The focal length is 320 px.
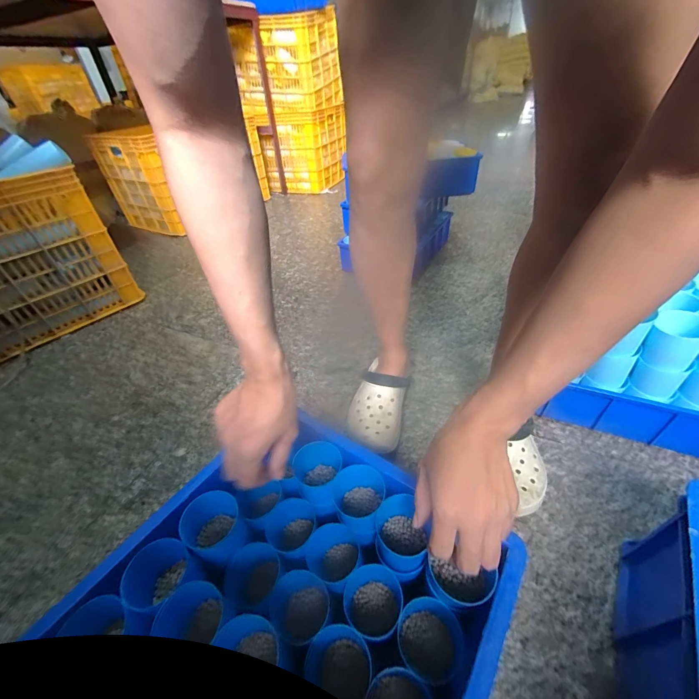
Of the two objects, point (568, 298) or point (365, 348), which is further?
point (365, 348)

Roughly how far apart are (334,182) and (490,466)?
6.412ft

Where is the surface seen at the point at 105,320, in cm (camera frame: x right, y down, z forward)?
(-74.1, -8.8, 96.2)

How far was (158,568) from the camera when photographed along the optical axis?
1.198 ft

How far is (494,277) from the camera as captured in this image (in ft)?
3.283

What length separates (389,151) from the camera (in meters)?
0.345

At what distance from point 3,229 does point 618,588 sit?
53.17 inches

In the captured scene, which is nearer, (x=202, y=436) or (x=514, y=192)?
(x=202, y=436)

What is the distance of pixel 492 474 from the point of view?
0.871 ft

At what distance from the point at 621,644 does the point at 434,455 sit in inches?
13.78

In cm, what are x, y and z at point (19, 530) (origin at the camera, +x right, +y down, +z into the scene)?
(-53.2, 29.3, 51.2)

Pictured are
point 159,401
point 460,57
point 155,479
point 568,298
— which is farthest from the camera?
point 159,401

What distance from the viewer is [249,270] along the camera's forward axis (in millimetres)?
284

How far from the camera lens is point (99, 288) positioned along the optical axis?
0.951 metres

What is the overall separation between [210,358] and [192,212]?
0.618 meters

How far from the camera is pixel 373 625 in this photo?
0.355 metres

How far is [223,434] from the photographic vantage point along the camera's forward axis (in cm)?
31.1

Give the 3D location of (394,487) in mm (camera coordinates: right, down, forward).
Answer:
(53, 161, 370)

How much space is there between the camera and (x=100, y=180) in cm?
155.7

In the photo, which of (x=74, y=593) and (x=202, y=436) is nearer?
(x=74, y=593)

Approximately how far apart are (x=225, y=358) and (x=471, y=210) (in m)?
1.238

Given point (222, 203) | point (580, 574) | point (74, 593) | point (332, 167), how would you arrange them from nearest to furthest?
1. point (222, 203)
2. point (74, 593)
3. point (580, 574)
4. point (332, 167)

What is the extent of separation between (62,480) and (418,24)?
2.815 ft
